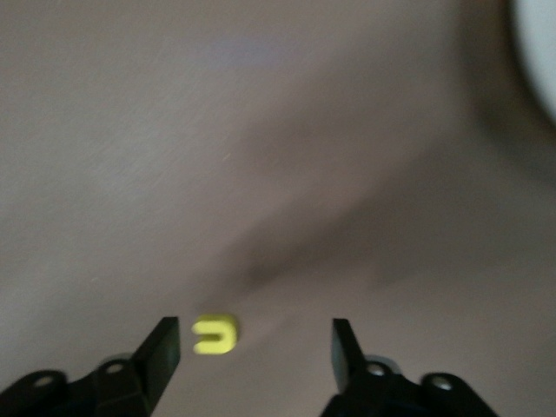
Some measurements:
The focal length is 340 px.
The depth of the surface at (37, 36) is 173 mm.
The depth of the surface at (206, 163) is 188 mm.
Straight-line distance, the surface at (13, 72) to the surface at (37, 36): 24 mm.
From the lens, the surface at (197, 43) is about 173 mm away.
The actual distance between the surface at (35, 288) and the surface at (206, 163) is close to 137 mm.
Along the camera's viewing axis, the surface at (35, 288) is 209 mm out.
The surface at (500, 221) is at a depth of 192 mm.
